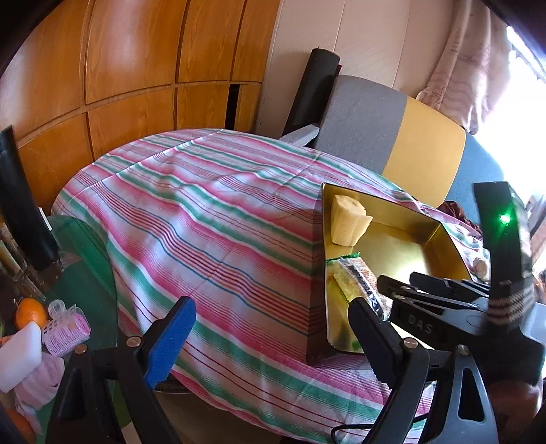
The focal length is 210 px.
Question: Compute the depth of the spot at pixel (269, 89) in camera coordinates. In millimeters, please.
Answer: 1149 millimeters

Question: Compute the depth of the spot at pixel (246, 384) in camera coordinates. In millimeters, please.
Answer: 152 millimeters

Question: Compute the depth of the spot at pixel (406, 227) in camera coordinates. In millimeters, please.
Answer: 357 millimeters

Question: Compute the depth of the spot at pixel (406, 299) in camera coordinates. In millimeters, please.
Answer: 118 millimeters

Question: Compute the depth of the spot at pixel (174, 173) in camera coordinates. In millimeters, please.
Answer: 377 millimeters

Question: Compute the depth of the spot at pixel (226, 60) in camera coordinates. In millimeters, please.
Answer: 727 millimeters

